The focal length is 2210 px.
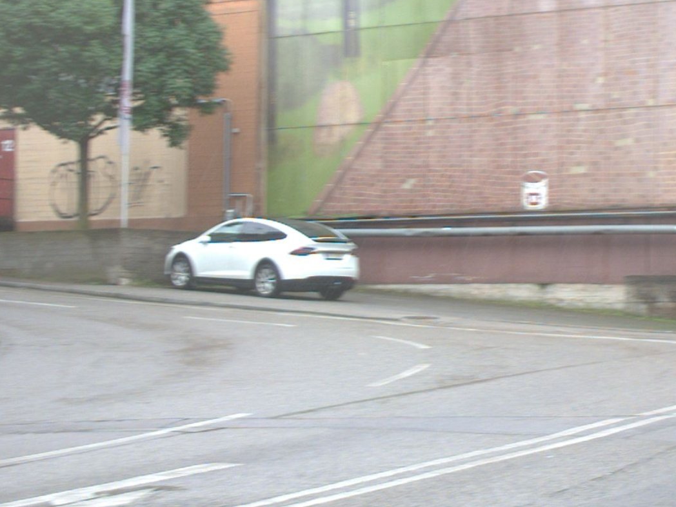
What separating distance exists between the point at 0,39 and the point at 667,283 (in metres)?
15.9

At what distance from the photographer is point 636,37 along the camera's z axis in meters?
50.0

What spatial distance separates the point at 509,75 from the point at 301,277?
892cm

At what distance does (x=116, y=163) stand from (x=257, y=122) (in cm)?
500

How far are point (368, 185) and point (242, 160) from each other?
13.1 feet

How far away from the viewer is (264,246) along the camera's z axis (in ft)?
155

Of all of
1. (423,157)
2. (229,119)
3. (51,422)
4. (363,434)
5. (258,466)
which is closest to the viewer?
(258,466)

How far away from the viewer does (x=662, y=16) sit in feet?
163

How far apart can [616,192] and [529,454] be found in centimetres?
3628

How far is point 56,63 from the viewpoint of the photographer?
5019 centimetres

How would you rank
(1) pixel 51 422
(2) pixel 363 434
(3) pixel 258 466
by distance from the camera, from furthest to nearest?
(1) pixel 51 422 > (2) pixel 363 434 > (3) pixel 258 466

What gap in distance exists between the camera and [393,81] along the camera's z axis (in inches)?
2133

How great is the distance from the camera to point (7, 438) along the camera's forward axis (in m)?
17.1

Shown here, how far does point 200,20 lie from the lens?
51413 mm

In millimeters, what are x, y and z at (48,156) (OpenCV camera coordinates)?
(-7994, -2668, 61173)

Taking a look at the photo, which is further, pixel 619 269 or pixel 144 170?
pixel 144 170

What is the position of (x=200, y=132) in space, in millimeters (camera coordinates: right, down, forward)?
(-3259, -2857, 52529)

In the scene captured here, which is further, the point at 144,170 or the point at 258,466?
the point at 144,170

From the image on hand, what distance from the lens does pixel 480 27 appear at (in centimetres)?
5249

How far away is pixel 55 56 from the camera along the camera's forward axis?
50665mm

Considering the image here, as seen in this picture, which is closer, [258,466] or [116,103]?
[258,466]

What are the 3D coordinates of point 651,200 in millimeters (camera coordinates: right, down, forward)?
(7029, -1191, 49408)

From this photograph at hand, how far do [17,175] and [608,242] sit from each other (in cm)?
1922
